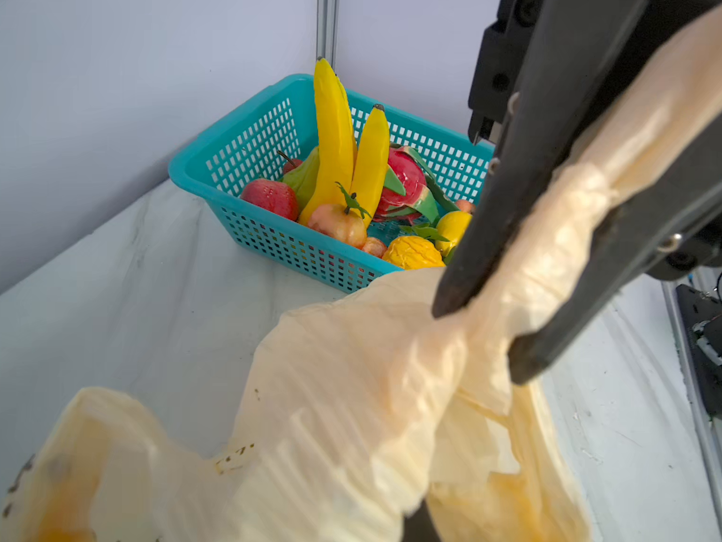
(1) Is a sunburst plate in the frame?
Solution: no
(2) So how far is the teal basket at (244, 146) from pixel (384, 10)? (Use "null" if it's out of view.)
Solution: 42.2cm
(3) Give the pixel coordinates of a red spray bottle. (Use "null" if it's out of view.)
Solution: null
